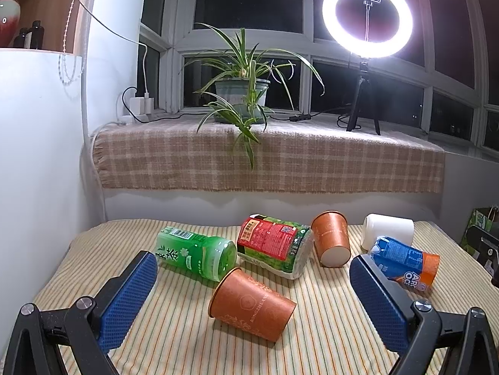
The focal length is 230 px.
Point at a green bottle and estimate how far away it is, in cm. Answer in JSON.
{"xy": [211, 257], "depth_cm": 29.9}
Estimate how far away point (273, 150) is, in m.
0.472
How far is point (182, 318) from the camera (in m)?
0.253
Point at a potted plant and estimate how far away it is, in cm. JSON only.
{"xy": [234, 73], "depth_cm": 52.1}
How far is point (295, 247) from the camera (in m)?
0.297
